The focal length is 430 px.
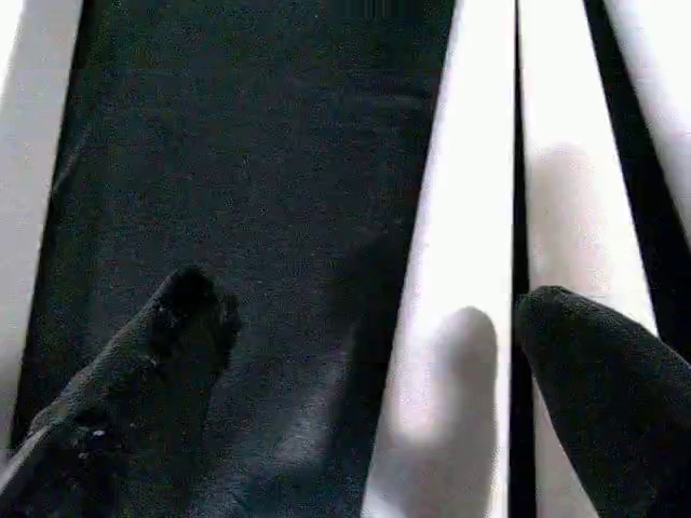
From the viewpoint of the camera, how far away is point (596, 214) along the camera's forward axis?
0.429ft

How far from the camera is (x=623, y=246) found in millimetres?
126

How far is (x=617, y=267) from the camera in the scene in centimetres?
12.3

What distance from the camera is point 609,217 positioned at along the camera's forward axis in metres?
0.13

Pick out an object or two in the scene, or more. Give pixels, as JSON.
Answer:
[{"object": "leg", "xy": [470, 216]}]
